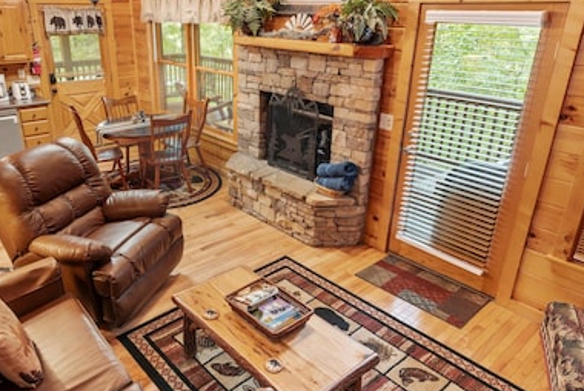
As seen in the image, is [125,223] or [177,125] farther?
[177,125]

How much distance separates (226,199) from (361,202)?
1.61m

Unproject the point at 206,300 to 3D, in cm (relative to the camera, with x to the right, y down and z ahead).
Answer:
(-50, 60, 250)

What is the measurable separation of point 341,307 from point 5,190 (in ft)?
7.97

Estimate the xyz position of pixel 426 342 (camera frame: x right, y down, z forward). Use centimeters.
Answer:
(85, 94, 300)

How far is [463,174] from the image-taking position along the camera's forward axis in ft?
11.3

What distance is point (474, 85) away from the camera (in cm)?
324

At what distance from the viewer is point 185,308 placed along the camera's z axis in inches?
96.5

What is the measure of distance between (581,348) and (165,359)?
2.27 meters

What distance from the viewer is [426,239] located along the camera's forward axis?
377cm

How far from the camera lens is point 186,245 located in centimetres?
395

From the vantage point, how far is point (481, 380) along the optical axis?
2.73 metres

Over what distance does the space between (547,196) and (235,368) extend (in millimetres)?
2286

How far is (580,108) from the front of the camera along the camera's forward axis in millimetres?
2840

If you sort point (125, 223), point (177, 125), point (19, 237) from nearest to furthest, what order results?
point (19, 237) < point (125, 223) < point (177, 125)

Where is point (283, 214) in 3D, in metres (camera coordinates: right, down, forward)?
(-0.10, 0.18, 4.22)

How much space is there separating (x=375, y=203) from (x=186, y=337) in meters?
2.08

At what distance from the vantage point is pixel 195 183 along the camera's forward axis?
5291 mm

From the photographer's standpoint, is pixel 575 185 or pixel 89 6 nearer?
pixel 575 185

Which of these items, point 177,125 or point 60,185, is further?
point 177,125

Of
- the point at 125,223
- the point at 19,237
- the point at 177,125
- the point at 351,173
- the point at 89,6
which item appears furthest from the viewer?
the point at 89,6

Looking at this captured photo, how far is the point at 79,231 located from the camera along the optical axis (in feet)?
10.0

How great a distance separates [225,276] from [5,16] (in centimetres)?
457
